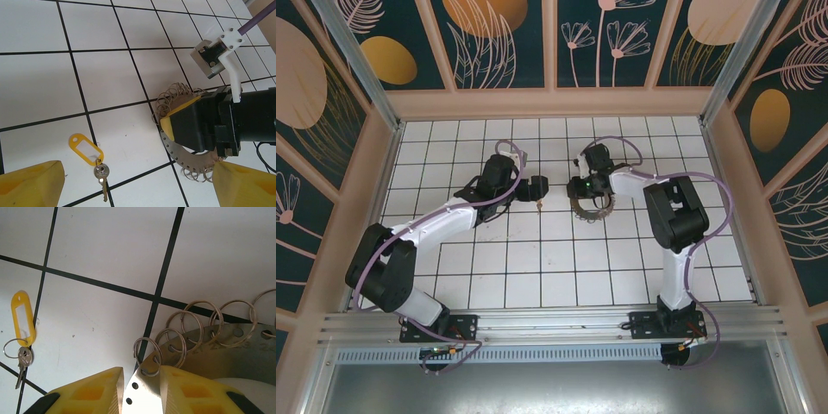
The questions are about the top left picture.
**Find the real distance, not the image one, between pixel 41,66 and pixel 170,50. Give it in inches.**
about 9.2 inches

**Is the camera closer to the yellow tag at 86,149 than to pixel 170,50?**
yes

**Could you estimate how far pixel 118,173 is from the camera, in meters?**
about 0.223 meters

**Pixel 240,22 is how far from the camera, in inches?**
about 20.8 inches

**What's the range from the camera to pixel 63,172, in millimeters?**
about 94 millimeters

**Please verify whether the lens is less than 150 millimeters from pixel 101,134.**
no

